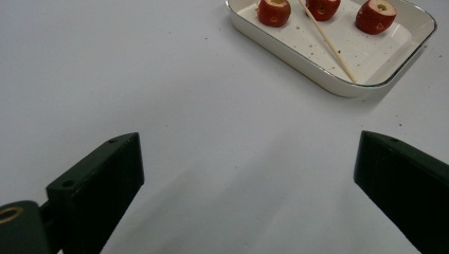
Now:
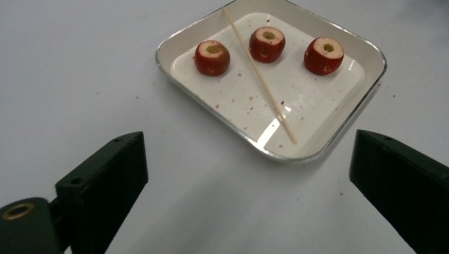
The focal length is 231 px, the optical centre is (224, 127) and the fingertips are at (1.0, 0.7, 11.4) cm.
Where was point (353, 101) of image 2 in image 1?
[403, 55]
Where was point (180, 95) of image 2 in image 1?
[245, 40]
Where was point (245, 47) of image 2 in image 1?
[303, 4]
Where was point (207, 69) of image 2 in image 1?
[270, 19]
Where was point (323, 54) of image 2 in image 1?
[378, 11]
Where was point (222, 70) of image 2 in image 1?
[283, 22]
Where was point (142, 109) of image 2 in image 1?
[212, 47]
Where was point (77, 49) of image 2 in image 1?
out of view
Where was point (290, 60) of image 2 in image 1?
[342, 21]
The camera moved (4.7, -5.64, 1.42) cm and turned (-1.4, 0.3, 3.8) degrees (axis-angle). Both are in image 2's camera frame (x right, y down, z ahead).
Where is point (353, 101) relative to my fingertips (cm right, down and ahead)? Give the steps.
In image 1: (403, 55)
Lens distortion: small
With the camera's turn undone = (403, 55) rotated by (1.4, -0.3, -3.8) degrees = (397, 37)
Disparity in y = 37 - 101 = -64 px
Pixels from centre = 37 - 127 = -90 px
Depth = (focal length · move down - pixels from centre · move ahead) / disparity = (231 · (-5.64) - (-90) · 1.42) / (-64) = (-1302.84 - (-127.8)) / (-64) = -1175.04 / (-64) = 18.4 cm
Right of the camera = (x - centre x) · depth / focal length = (353 - 224) · 18.4 / 231 = 10.3 cm
Down from the camera = (y - centre y) · depth / focal length = (101 - 127) · 18.4 / 231 = -2.1 cm
From the fingertips = (right, down, depth) - fingertips = (10.3, -2.1, 18.4) - (1.0, 0.7, 11.4) = (9.3, -2.8, 7.0) cm
Between the fingers? no
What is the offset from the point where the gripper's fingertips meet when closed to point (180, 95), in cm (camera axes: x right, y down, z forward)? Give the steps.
In image 1: (245, 40)
Lens distortion: small
With the camera's turn undone = (245, 40) rotated by (1.4, -0.3, -3.8) degrees = (238, 32)
Disparity in y = 32 - 95 = -63 px
Pixels from centre = 32 - 127 = -95 px
Depth = (focal length · move down - pixels from centre · move ahead) / disparity = (231 · (-5.64) - (-95) · 1.42) / (-63) = (-1302.84 - (-134.9)) / (-63) = -1167.94 / (-63) = 18.5 cm
Right of the camera = (x - centre x) · depth / focal length = (180 - 224) · 18.5 / 231 = -3.5 cm
Down from the camera = (y - centre y) · depth / focal length = (95 - 127) · 18.5 / 231 = -2.6 cm
From the fingertips = (right, down, depth) - fingertips = (-3.5, -2.6, 18.5) - (1.0, 0.7, 11.4) = (-4.5, -3.3, 7.1) cm
Between the fingers? no
